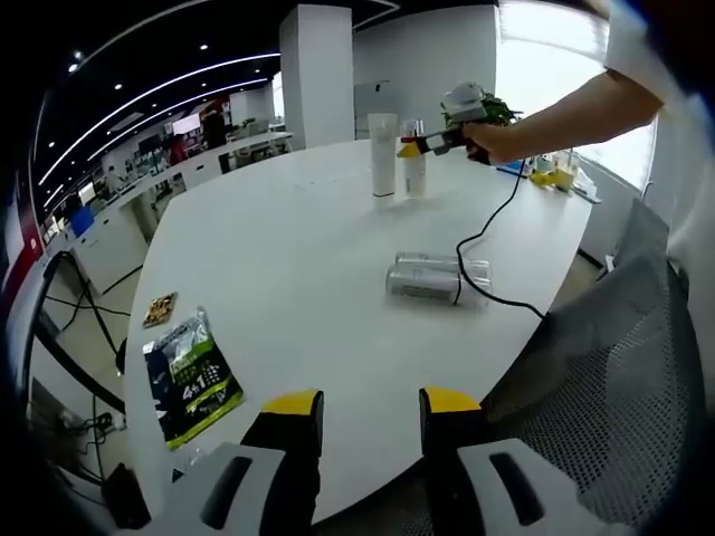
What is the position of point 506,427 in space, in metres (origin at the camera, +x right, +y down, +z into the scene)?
(0.120, 0.126, 0.149)

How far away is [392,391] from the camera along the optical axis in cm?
18.8

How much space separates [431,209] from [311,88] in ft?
9.115

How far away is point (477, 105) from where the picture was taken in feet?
0.927

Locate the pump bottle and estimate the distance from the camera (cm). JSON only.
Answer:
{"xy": [415, 168], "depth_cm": 42.3}

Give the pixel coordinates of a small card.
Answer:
(162,309)

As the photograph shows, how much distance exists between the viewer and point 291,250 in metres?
0.345

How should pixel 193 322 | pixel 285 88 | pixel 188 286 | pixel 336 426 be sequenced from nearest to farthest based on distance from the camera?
pixel 336 426 → pixel 193 322 → pixel 188 286 → pixel 285 88

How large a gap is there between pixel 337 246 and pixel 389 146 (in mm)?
199

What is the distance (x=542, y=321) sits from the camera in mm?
231

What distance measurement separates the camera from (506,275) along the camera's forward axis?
297mm

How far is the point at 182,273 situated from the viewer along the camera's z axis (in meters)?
0.308

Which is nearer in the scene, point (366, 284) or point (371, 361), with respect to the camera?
point (371, 361)

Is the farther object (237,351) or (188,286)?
(188,286)

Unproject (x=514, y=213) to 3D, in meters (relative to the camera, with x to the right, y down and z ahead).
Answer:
(0.339, -0.156, 0.454)

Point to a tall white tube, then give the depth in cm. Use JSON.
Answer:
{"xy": [382, 155], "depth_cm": 37.0}

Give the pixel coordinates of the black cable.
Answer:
(482, 232)

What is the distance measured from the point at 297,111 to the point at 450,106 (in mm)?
2811

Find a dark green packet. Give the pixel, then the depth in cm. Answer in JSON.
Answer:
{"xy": [191, 380], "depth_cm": 17.7}

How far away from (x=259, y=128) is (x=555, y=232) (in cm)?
416.9

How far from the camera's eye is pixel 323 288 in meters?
0.283

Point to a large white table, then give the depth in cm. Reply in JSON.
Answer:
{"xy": [291, 268], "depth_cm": 31.3}

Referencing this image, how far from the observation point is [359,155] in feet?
2.716
